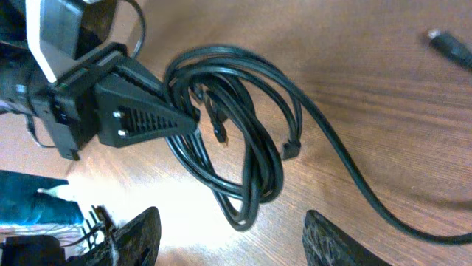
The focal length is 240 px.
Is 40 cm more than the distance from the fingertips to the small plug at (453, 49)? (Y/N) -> Y
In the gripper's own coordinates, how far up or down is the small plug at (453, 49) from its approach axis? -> up: 5.1 cm
